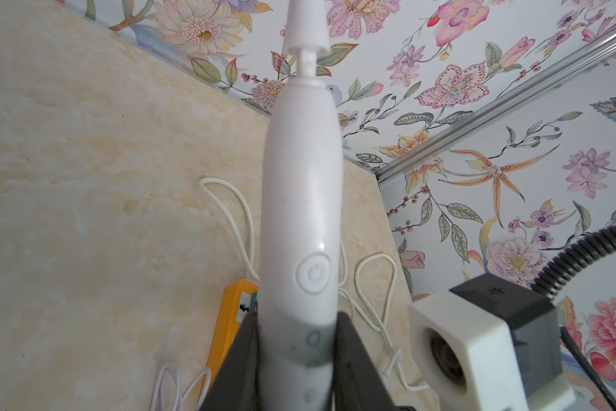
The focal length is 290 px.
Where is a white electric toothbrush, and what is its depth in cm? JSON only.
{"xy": [298, 300], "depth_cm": 6.8}
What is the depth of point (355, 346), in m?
0.067
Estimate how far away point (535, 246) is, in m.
0.623
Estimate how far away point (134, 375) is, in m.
0.282
